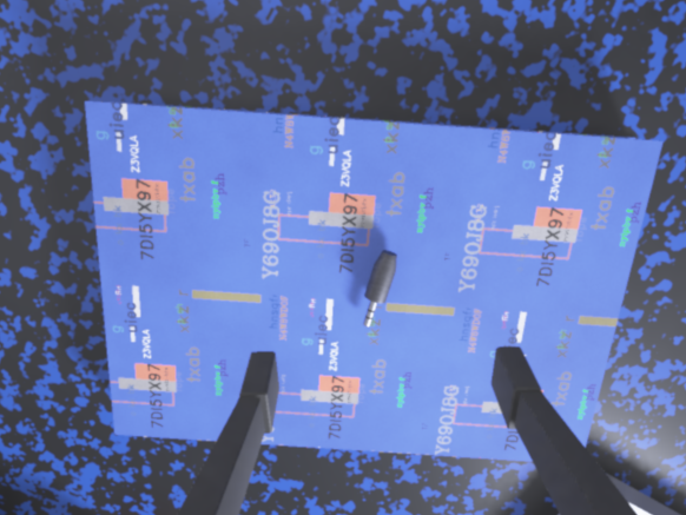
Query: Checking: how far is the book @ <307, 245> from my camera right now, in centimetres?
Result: I'd say 21.4 centimetres.
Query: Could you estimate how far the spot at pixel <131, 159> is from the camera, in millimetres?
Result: About 204 millimetres from the camera.
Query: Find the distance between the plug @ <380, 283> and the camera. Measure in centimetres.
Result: Estimated at 20.8 centimetres.
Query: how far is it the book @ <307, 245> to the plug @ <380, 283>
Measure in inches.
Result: They're about 1.4 inches apart.
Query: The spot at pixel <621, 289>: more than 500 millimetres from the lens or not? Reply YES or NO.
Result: NO.
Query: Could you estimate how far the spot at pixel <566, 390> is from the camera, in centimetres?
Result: 23.3 centimetres, roughly.
